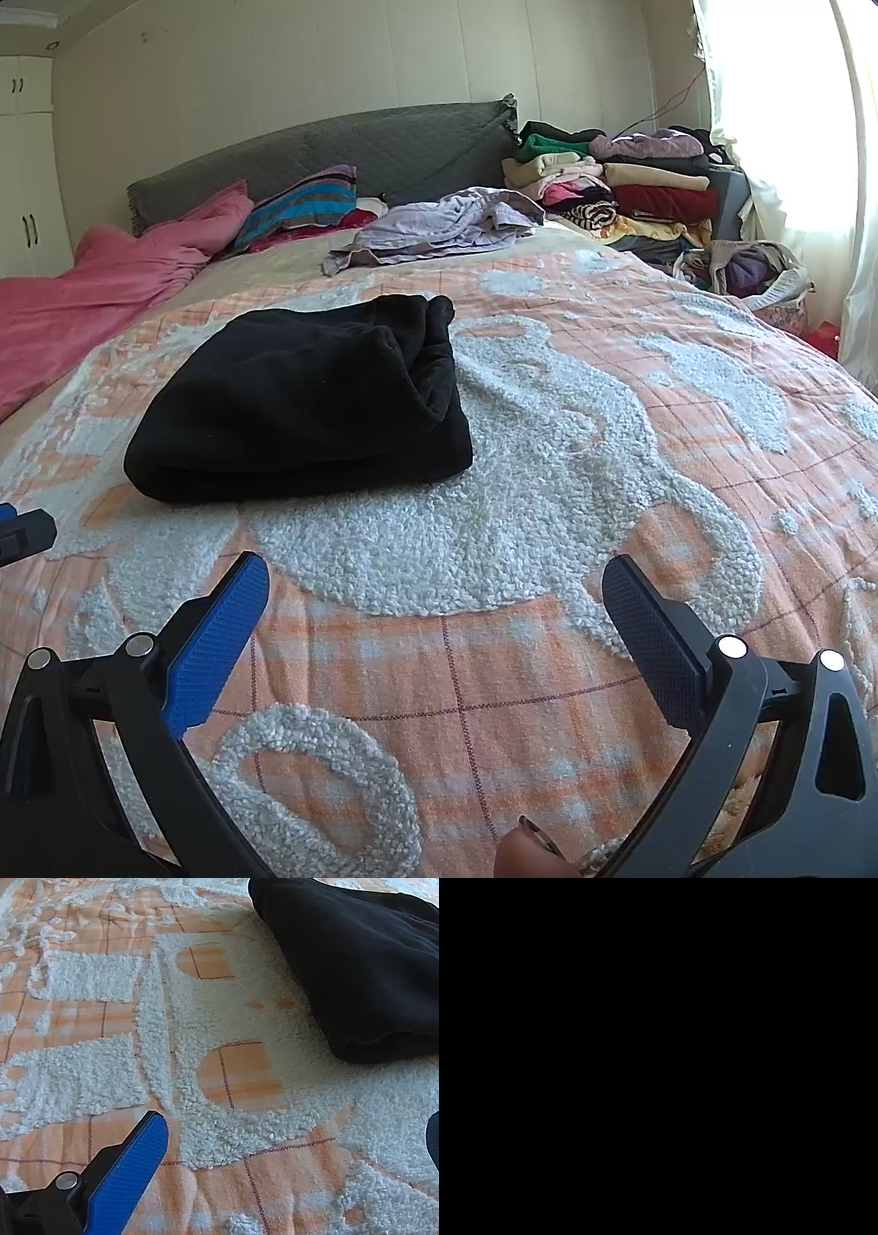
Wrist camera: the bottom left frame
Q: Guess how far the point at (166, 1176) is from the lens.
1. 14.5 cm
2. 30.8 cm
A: 1
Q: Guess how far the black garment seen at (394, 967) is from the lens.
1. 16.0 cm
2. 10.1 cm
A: 1
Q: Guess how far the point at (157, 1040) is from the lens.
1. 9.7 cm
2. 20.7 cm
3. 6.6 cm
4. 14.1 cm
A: 2
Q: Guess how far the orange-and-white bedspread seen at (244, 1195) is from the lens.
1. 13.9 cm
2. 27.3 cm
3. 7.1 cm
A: 1
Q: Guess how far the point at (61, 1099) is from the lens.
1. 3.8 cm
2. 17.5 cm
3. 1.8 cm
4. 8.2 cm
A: 2
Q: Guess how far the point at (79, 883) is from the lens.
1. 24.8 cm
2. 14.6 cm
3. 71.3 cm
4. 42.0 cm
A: 4
